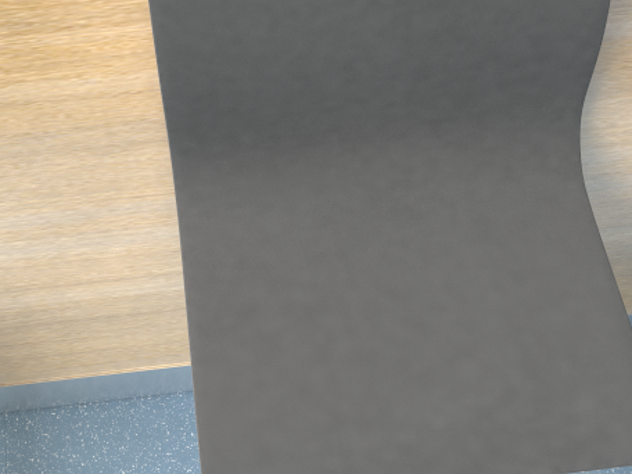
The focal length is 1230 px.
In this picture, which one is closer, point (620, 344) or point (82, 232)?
point (620, 344)

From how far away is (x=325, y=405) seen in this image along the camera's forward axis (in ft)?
4.37

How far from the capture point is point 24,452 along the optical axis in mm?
1720

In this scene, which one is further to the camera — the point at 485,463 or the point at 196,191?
the point at 196,191

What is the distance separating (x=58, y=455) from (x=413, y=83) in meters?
0.75

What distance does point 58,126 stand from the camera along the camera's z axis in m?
1.43

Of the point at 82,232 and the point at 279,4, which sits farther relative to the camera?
the point at 82,232

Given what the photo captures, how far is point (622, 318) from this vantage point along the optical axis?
139 centimetres

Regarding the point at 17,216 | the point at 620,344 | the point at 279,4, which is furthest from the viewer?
the point at 17,216

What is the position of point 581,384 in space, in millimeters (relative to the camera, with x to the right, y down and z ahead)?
(286, 159, 1349)

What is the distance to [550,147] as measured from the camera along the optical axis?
4.89 ft

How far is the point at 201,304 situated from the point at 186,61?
0.28m

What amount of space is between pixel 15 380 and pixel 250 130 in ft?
1.82

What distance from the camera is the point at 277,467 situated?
51.5 inches

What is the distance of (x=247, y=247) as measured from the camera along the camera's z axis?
1446mm

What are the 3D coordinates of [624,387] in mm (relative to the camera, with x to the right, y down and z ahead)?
(331, 161, 1348)

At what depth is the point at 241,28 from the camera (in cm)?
129

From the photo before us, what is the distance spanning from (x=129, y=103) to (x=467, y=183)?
1.36 feet

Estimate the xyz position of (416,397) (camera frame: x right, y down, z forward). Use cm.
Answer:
(11, 17, 134)

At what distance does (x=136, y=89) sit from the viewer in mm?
1407

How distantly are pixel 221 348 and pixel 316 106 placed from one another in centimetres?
29

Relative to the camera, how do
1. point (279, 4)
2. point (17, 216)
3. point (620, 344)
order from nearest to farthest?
point (279, 4), point (620, 344), point (17, 216)

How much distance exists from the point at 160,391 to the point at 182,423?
6cm
